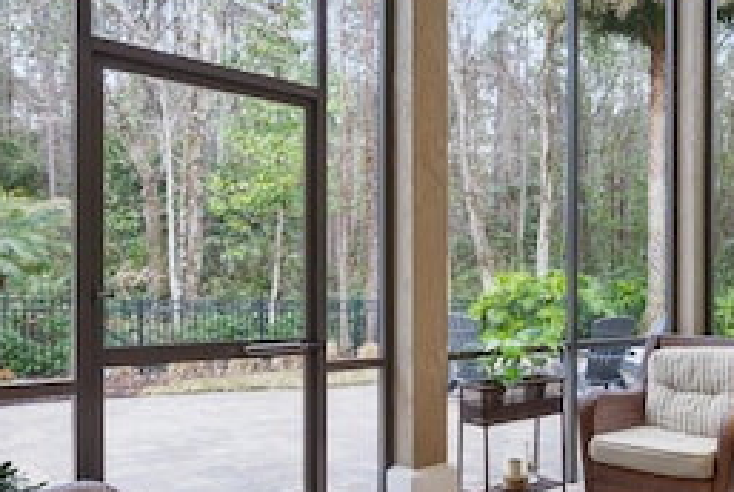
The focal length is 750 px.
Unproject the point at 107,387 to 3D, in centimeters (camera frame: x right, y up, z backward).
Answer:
(-87, -50, -280)

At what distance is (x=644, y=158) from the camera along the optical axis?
4.57 meters

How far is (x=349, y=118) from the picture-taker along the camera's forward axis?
11.2ft

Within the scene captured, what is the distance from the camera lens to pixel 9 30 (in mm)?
2702

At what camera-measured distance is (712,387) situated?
11.1 feet

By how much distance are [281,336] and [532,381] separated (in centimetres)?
121

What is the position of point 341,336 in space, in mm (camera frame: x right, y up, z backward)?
(-80, -400, -3328)

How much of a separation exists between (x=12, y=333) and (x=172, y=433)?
649 mm

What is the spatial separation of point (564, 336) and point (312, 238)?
5.30ft

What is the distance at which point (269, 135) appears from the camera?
10.5 feet

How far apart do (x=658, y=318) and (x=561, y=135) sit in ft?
4.58

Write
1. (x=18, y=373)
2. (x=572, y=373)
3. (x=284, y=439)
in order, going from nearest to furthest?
1. (x=18, y=373)
2. (x=284, y=439)
3. (x=572, y=373)

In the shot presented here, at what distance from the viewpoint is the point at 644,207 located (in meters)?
4.54

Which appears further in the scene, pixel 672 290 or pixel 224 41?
pixel 672 290

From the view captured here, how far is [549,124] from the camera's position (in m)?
4.14

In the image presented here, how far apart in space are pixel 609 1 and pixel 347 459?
3097mm

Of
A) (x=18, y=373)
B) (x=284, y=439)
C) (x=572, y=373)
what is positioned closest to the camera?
(x=18, y=373)

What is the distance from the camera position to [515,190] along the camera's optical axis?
4.02 metres

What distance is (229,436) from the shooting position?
3.06 metres

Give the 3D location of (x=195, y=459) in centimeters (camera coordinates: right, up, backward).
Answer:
(-62, -82, -298)

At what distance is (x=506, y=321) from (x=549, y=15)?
180cm

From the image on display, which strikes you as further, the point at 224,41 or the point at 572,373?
the point at 572,373

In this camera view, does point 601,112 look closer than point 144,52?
No
